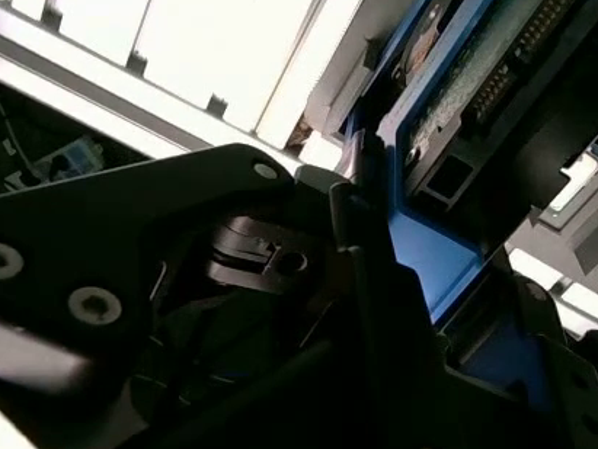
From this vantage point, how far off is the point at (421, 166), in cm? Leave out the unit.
13.0
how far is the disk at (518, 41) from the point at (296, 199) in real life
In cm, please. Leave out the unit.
5.5
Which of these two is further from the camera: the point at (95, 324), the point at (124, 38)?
point at (124, 38)
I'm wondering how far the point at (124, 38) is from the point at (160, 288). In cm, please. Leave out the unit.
20.0
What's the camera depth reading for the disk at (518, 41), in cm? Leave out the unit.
11.1
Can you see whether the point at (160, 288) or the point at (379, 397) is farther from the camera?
point at (160, 288)
